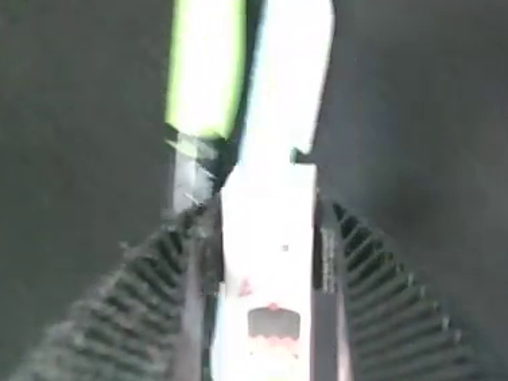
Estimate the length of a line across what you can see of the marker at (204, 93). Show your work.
True size ≈ 2.0 cm
Edges: (166, 90), (238, 96)
Size in pixels = √((238 − 166)² + (96 − 90)²) = 72 px
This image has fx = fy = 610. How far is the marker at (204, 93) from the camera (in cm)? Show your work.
Distance from the camera = focal length × true size / size in pixels = 610 × 2.0 / 72 = 16.9 cm
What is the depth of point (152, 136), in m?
0.17
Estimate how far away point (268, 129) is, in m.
0.16
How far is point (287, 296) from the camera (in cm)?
12.4
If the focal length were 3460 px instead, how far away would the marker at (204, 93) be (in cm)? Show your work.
Distance from the camera = focal length × true size / size in pixels = 3460 × 2.0 / 72 = 96.1 cm
